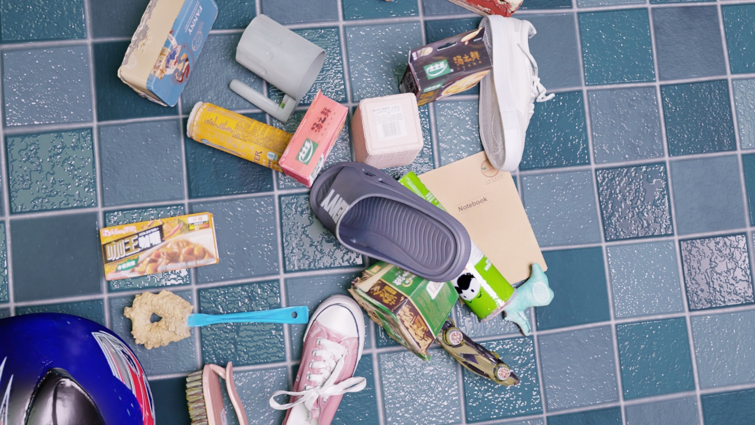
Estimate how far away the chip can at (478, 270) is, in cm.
78.2
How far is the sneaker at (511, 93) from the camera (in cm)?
81.2
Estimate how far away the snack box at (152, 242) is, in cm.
77.4
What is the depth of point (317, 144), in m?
0.731
